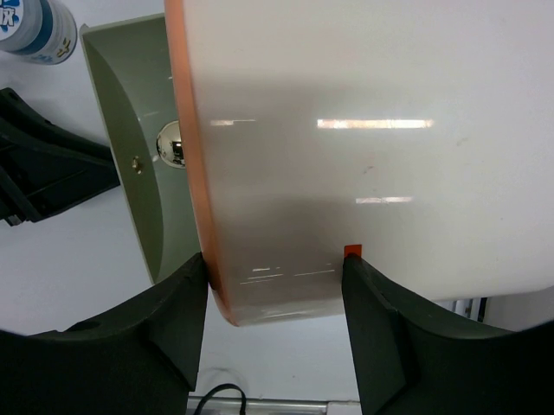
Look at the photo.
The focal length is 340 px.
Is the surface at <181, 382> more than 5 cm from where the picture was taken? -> yes
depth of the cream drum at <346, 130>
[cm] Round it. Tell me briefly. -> Approximately 11 cm.
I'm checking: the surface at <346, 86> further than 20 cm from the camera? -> no
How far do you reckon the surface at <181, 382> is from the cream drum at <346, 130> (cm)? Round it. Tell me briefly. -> Just about 9 cm.
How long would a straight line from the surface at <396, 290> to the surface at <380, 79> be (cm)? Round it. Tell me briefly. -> Roughly 7 cm.
